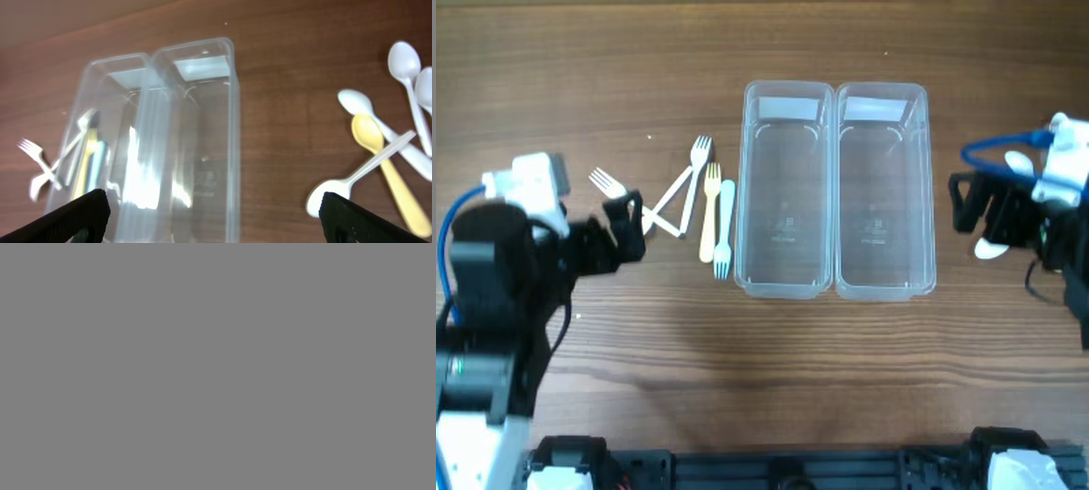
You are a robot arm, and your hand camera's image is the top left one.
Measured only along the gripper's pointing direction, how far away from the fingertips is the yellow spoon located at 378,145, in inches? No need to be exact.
7
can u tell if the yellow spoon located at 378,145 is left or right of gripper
right
